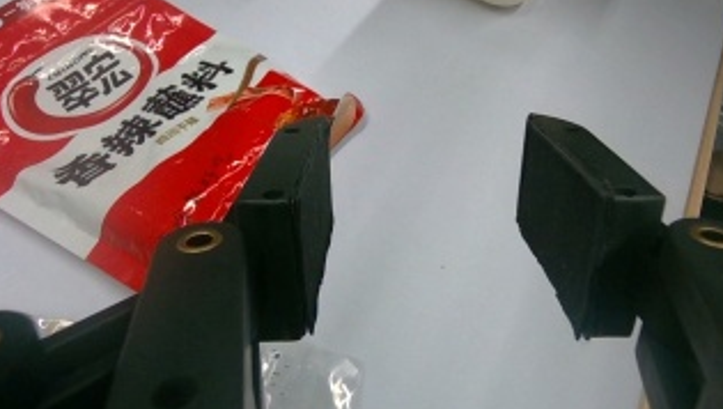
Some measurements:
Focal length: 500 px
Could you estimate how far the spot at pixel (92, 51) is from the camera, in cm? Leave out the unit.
29.7
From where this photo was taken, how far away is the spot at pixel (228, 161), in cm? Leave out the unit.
24.0
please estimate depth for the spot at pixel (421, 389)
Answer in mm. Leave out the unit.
211
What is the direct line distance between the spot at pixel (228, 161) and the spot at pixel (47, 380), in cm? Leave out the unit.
18.1
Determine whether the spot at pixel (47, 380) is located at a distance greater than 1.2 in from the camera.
yes
